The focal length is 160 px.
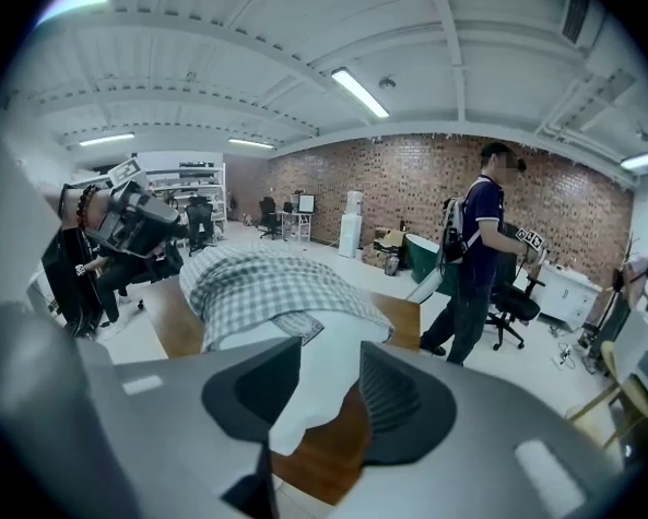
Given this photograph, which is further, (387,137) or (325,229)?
(325,229)

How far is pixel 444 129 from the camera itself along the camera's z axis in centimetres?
202.5

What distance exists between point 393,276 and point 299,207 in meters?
2.657

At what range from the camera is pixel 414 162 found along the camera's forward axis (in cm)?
251.3

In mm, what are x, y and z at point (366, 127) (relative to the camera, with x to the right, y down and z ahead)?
(855, -2794, 2873)

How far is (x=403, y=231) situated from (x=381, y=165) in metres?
1.389

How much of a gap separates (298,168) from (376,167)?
223.9 cm

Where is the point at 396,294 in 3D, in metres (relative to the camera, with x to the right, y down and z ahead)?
(0.965, 0.473, 2.076)

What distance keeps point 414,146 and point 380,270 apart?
7.843ft

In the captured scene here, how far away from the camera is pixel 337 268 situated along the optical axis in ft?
9.214

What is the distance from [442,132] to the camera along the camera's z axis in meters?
2.069

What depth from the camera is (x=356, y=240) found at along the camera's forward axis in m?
3.255

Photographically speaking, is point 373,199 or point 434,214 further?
point 373,199

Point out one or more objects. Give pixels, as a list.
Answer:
- pillow (334, 337)
- pillowcase (270, 281)

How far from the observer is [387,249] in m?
2.790

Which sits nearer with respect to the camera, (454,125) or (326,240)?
(454,125)

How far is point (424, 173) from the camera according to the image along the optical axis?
245.3 cm

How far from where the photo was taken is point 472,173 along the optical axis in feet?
6.399
